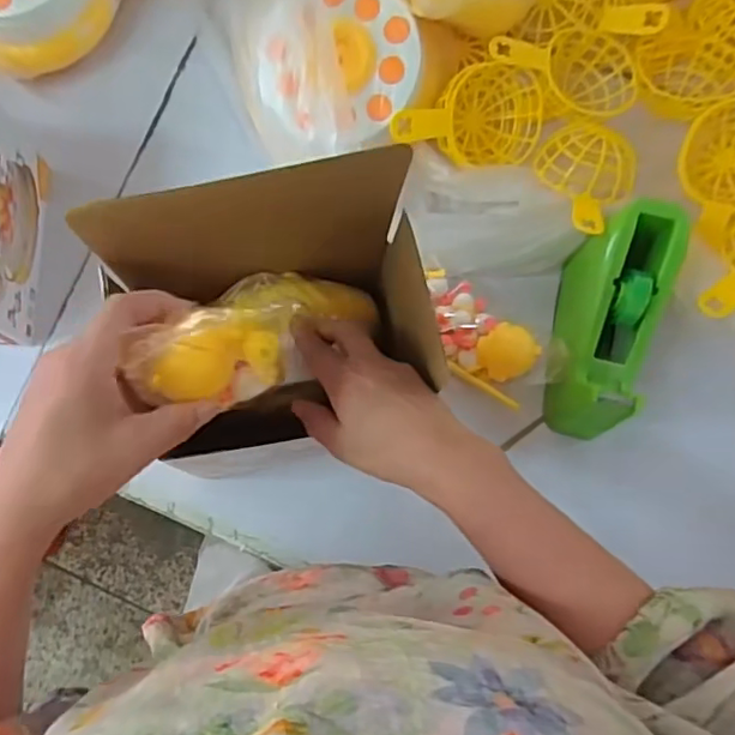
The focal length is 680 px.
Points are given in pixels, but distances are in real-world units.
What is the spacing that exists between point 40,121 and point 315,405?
495mm

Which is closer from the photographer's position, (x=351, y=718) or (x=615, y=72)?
(x=351, y=718)

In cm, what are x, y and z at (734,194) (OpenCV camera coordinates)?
(35.0, -16.4, 73.3)

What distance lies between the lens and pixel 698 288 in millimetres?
693

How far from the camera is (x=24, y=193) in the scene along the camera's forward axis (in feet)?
2.077

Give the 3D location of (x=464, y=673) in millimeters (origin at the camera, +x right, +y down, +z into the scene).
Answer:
(35, 118, 260)

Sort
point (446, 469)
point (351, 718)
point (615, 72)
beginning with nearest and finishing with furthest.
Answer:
point (351, 718), point (446, 469), point (615, 72)

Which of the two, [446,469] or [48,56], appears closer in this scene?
[446,469]

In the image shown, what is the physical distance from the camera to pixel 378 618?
324 millimetres

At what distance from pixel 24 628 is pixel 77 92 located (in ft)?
2.037

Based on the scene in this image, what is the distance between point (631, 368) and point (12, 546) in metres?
0.538

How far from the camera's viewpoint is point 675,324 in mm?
702

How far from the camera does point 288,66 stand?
60.2 centimetres

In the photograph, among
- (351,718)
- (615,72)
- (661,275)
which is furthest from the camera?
(615,72)

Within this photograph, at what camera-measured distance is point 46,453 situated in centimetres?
29.9

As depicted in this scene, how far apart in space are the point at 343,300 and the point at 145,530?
102.7 cm

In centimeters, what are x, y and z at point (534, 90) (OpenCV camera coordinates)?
(15.0, -25.8, 69.0)

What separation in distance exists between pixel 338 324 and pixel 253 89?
28.6cm

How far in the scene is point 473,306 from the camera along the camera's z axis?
68.6cm

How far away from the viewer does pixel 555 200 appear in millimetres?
658

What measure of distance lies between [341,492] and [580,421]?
8.76 inches

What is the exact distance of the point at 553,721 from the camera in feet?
0.795
